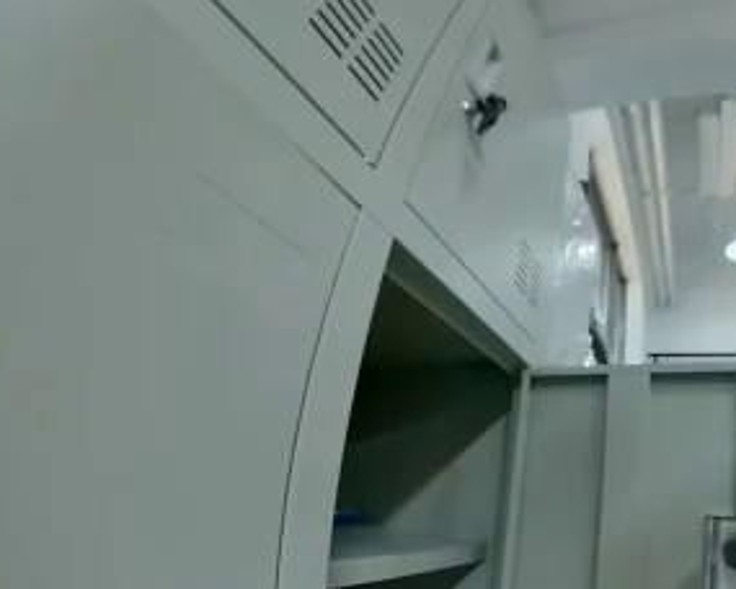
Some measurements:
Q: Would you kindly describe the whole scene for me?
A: The view looks up at a bank of metal lockers with slotted vents, seen at a tilt. One lower compartment stands open with a shelf inside, and a key appears to hang from the lock of a closed door above it. A bright room with a pale ceiling is visible in the background.
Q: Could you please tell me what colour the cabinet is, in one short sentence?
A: The cabinet is pale grey.
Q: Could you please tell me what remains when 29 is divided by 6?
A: A remainder of 5
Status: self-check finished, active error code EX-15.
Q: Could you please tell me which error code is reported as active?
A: The active error code is EX-15.
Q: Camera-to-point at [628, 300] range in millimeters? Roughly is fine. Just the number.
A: 5024
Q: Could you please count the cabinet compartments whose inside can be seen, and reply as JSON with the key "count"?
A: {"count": 1}
